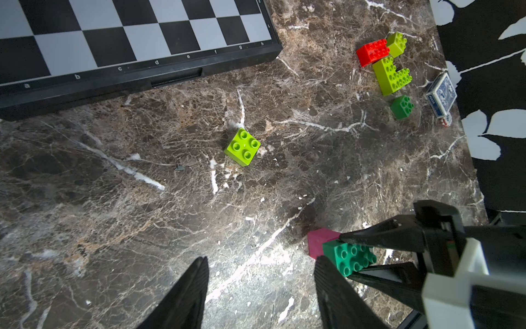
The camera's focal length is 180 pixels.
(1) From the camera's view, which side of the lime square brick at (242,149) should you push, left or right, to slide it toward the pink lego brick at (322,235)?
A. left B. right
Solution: A
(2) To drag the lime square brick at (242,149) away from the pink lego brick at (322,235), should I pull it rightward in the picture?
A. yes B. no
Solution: B
